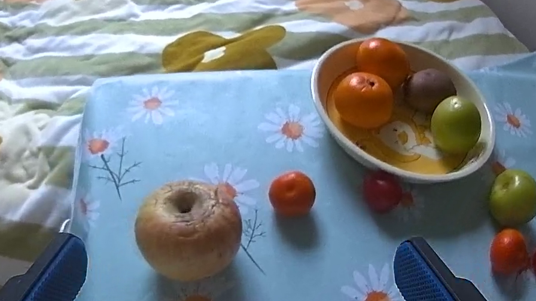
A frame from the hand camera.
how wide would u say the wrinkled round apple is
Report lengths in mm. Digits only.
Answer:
70
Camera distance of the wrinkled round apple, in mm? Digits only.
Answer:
217
